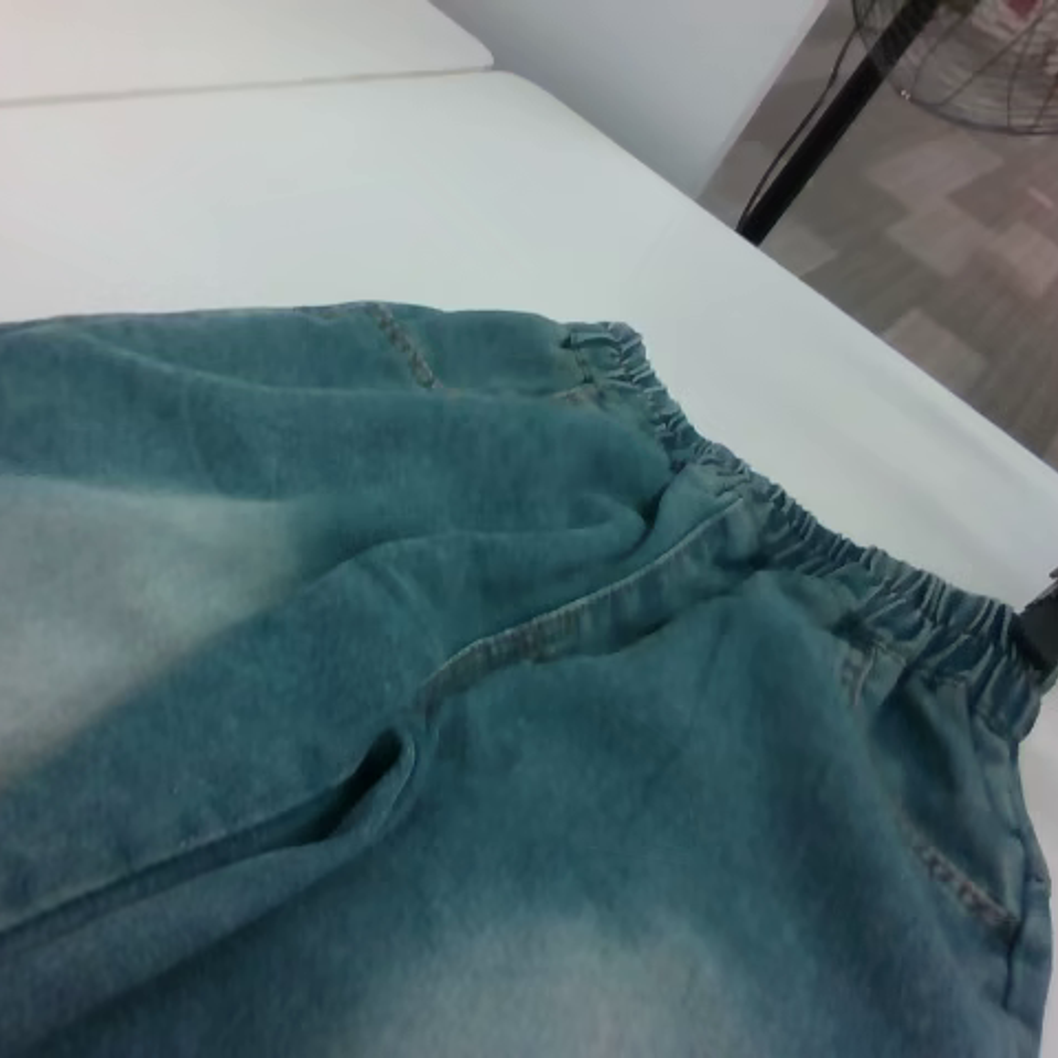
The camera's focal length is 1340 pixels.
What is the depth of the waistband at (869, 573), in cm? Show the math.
Physical span ≈ 21.7 cm
Edges: (575, 356), (1038, 697)
Span in pixels = sqrt((1038 - 575)^2 + (697 - 356)^2) = 575 px
Distance from the camera = focal length * physical span / span in pixels = 1340 * 21.7 / 575 = 50.6 cm
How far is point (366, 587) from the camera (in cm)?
36.3
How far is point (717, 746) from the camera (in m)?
0.406
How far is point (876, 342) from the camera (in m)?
0.785
